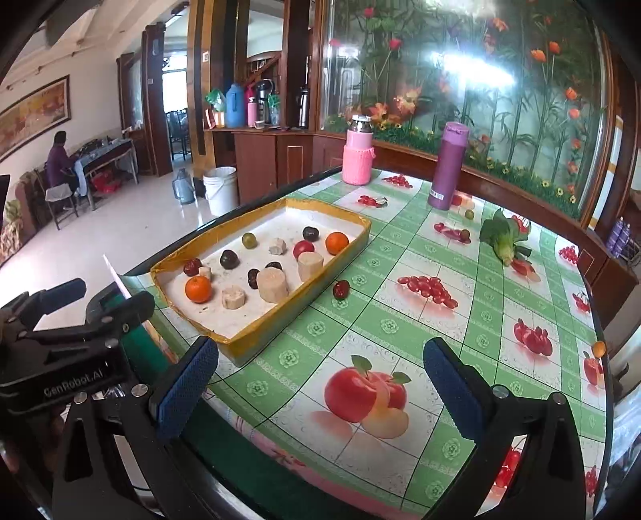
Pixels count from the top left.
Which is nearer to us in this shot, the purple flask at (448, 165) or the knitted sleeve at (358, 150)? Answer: The purple flask is in front.
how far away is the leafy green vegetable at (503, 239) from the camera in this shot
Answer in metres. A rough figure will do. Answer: Roughly 0.39 metres.
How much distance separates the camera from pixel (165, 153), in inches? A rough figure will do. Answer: The depth is 116 inches.
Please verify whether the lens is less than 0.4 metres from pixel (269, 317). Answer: Yes.
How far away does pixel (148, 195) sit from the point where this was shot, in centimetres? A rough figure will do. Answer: The camera is 244 centimetres from pixel (148, 195).
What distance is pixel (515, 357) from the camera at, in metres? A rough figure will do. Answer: Estimated at 0.23 metres.
